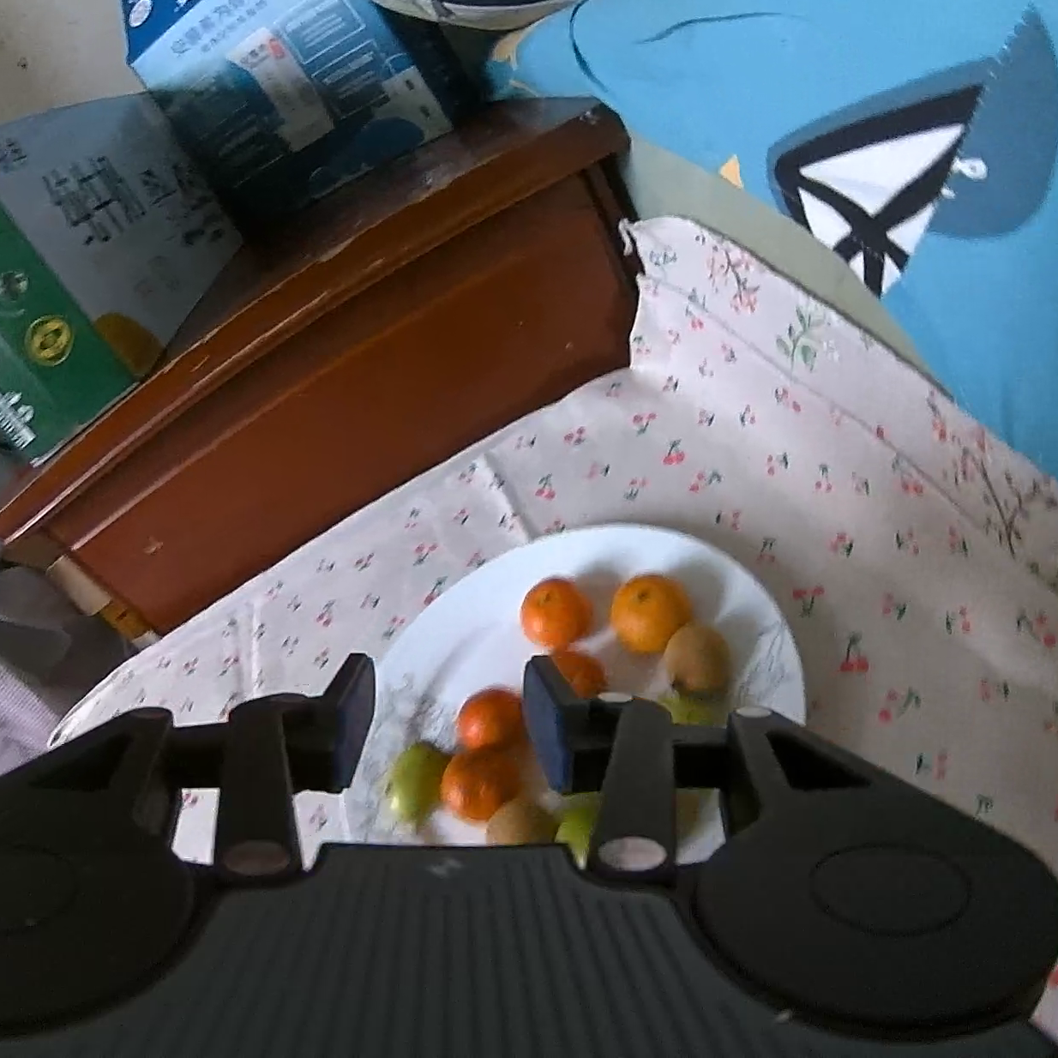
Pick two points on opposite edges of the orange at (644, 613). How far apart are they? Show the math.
Physical span ≈ 3.3 cm
Opposite edges: (620, 641), (675, 581)
Apparent span = sqrt((675 - 620)^2 + (641 - 581)^2) = 81 px
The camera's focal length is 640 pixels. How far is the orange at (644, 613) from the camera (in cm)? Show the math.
Depth = focal length * physical span / apparent span = 640 * 3.3 / 81 = 26.1 cm
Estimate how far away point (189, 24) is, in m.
0.398
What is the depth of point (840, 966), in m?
0.035
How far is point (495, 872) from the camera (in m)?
0.054
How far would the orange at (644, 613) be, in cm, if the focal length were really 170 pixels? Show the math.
Depth = focal length * physical span / apparent span = 170 * 3.3 / 81 = 6.9 cm
